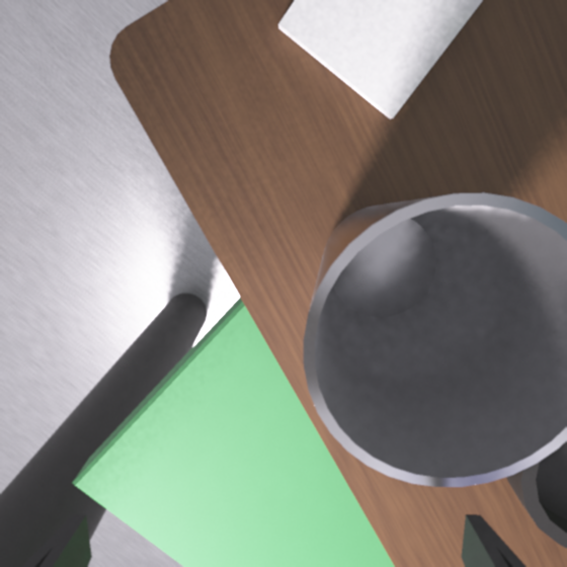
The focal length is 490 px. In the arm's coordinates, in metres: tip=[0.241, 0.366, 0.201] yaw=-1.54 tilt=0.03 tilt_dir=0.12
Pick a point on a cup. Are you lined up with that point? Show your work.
Cup: pixel (442, 337)
Going straight down, the gripper lands at: (282, 352)
Offset right in the picture ≈ 0.068 m
Offset up in the picture ≈ 0.023 m
Picture right, in the arm's axes = (cos(yaw), sin(yaw)) = (cos(-1.54), sin(-1.54)) = (0.031, -1.000)
Picture up, in the arm's axes = (-sin(yaw), cos(yaw)) = (1.000, 0.031)
Move = offset right · picture right + offset up · picture up = 0.068 · (0.031, -1.000) + 0.023 · (1.000, 0.031) = (0.025, -0.067) m
Goal = tip + move = (0.241, 0.366) + (0.025, -0.067) = (0.266, 0.299) m
Length of the move = √(0.025² + (-0.067)²) = 0.072 m
Lined up (within 0.02 m)? 0.072 ≥ 0.02, so no
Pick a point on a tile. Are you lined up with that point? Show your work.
Tile: pixel (378, 42)
Going straight down, the gripper lands at: (282, 352)
Offset right in the picture ≈ 0.042 m
Offset up in the picture ≈ 0.144 m
Picture right, in the arm's axes = (cos(yaw), sin(yaw)) = (cos(-1.54), sin(-1.54)) = (0.031, -1.000)
Picture up, in the arm's axes = (-sin(yaw), cos(yaw)) = (1.000, 0.031)
Move = offset right · picture right + offset up · picture up = 0.042 · (0.031, -1.000) + 0.144 · (1.000, 0.031) = (0.145, -0.038) m
Goal = tip + move = (0.241, 0.366) + (0.145, -0.038) = (0.386, 0.328) m
Length of the move = √(0.145² + (-0.038)²) = 0.150 m
Lined up (within 0.02 m)? 0.150 ≥ 0.02, so no
